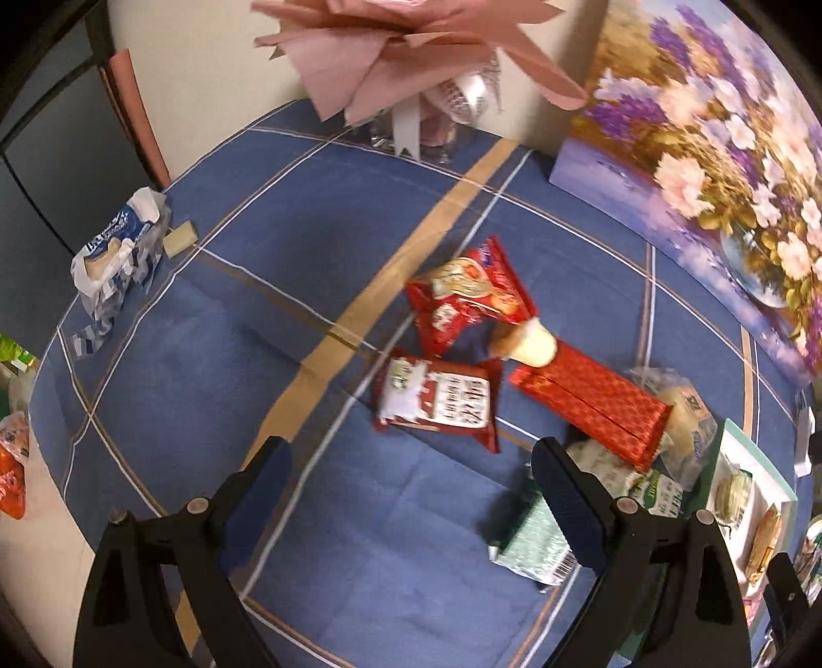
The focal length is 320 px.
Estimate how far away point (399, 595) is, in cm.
15.8
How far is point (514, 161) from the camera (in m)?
0.343
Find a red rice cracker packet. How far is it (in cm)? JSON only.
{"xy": [475, 286], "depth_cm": 19.7}
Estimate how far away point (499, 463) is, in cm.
19.6
